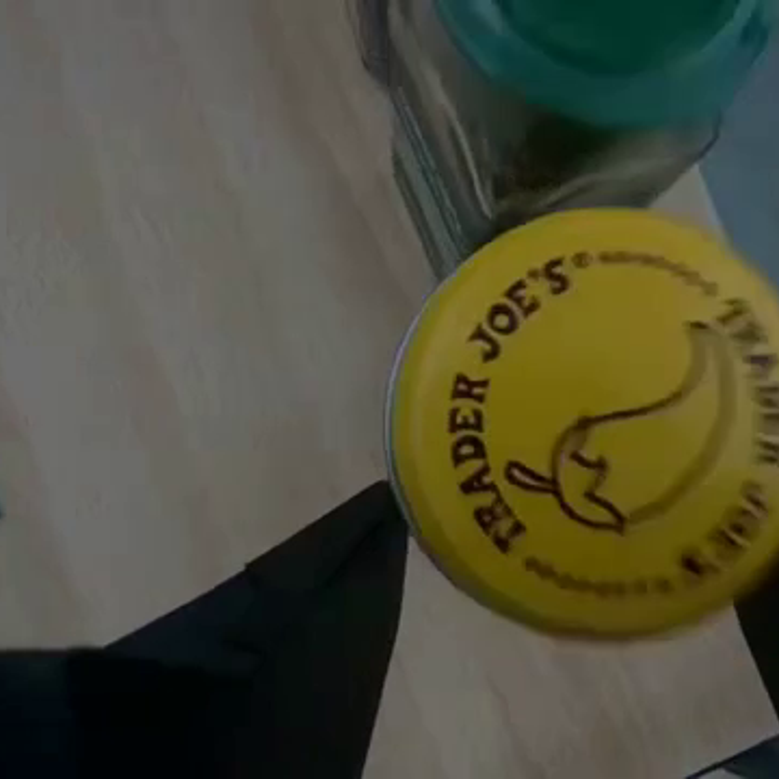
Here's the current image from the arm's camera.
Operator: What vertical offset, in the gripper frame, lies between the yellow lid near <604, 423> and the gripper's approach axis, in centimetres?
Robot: up: 2.4 cm
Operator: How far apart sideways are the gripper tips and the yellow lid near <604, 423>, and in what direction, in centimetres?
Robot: right: 0.2 cm
